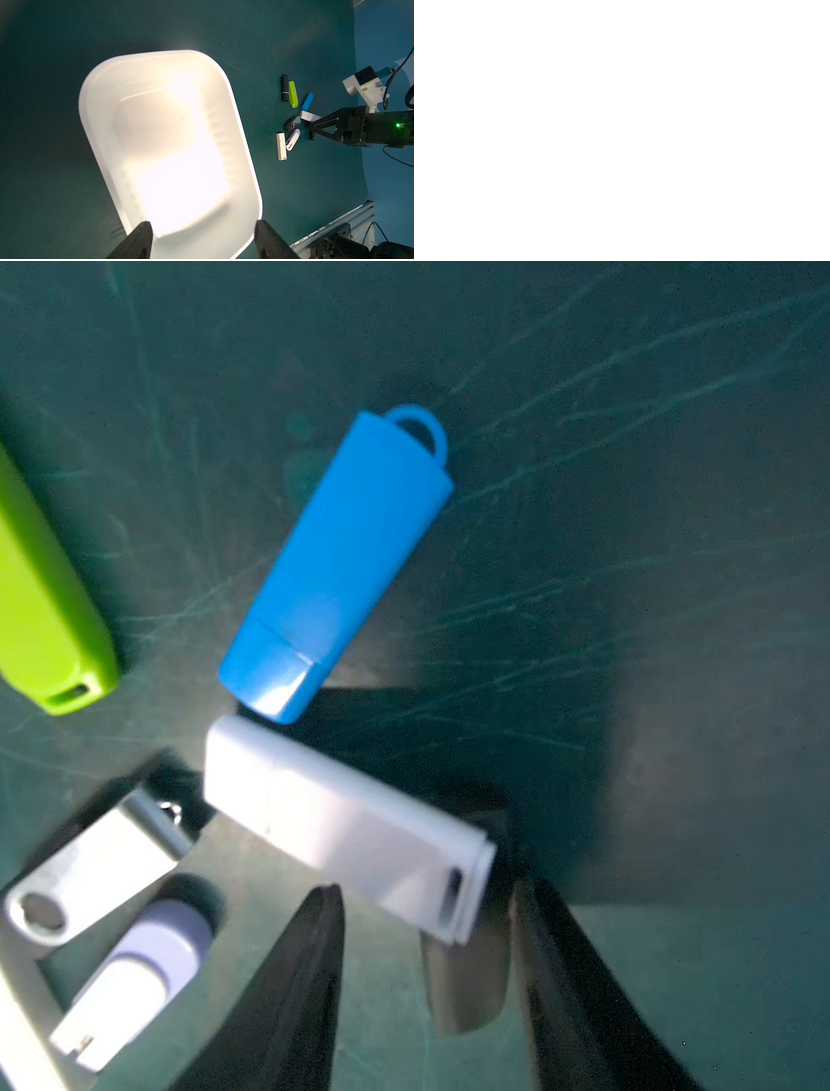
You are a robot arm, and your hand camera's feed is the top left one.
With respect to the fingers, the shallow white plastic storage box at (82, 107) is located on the left.
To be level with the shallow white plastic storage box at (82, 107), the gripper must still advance 53 millimetres.
